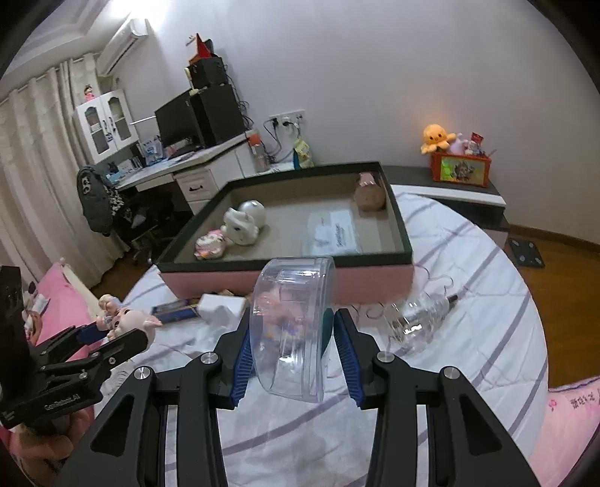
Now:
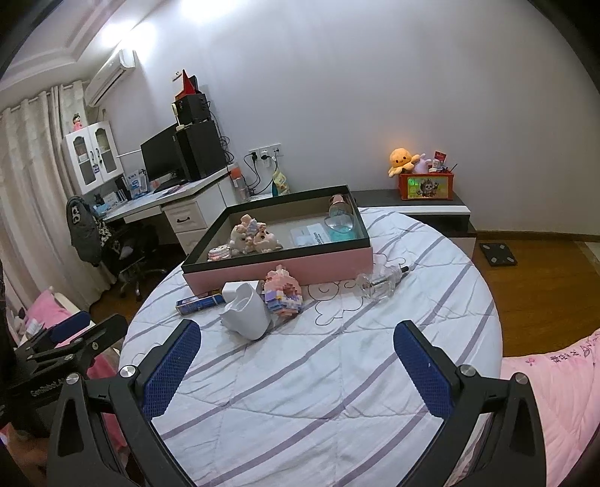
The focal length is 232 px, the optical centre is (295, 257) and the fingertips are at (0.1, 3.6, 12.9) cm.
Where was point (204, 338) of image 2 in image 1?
[175, 363]
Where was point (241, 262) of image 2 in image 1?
[228, 267]
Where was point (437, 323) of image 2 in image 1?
[482, 392]
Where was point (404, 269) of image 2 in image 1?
[452, 298]
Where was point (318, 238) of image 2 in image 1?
[339, 234]
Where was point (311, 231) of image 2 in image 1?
[334, 220]
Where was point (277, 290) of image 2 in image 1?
[268, 324]
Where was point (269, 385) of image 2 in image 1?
[243, 451]
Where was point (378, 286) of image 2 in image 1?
[413, 325]
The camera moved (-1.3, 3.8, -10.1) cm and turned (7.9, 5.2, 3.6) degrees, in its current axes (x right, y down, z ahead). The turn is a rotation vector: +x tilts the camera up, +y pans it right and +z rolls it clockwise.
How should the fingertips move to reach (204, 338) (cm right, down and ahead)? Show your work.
Match in image 1: (175, 363)
Lens distortion: too large to triangulate
Depth by eye ≈ 26.8 cm
Right of the camera ≈ -11.7 cm
Down from the camera ≈ 10.4 cm
Offset = (right, down, depth) − fingertips = (-11.7, 10.4, 26.8) − (0.1, 3.6, 12.9) = (-11.8, 6.8, 13.9) cm
Is that point where the fingertips would close? no
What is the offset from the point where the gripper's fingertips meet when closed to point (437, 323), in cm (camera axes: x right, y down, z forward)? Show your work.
Match in image 1: (482, 392)
Lens distortion: too large to triangulate
Depth by eye ≈ 20.8 cm
Right of the camera ≈ 15.3 cm
Down from the camera ≈ 7.2 cm
Offset = (right, down, depth) − fingertips = (15.3, 7.2, 20.8) − (0.1, 3.6, 12.9) = (15.2, 3.6, 7.9) cm
Is that point where the fingertips would close? no
